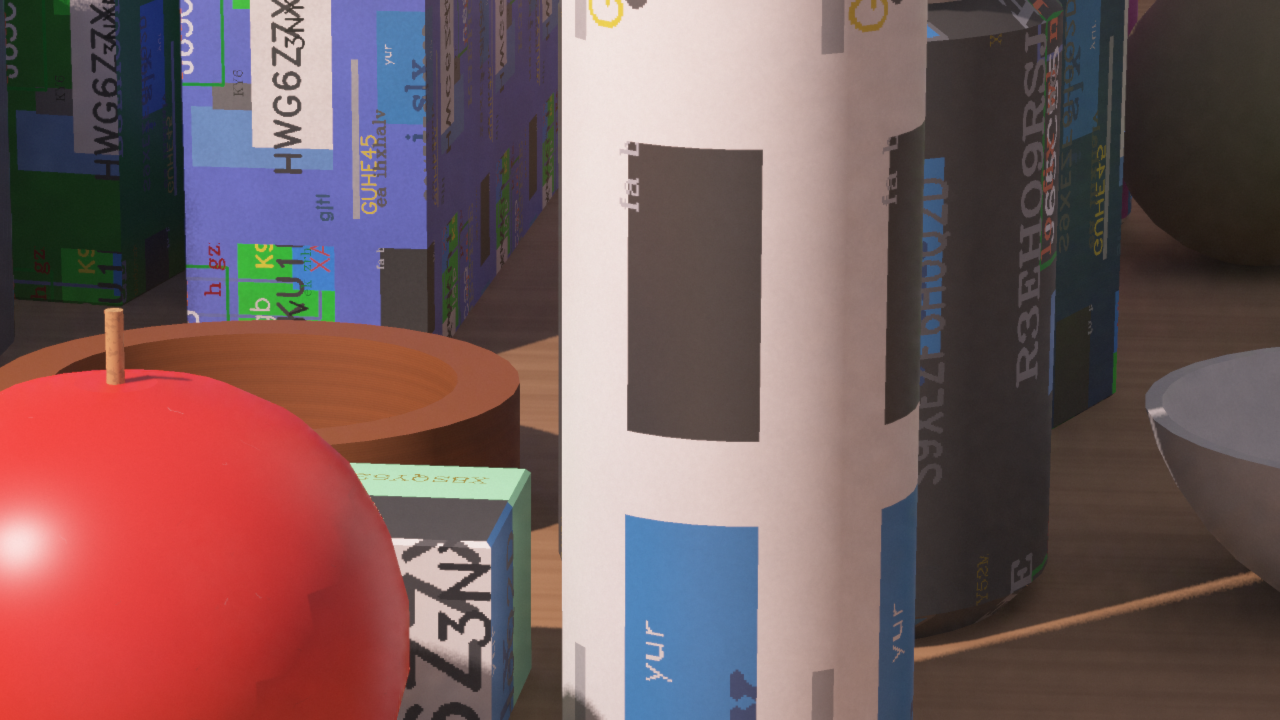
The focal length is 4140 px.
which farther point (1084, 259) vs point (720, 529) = point (1084, 259)
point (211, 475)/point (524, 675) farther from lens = point (524, 675)
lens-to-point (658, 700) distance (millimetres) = 603
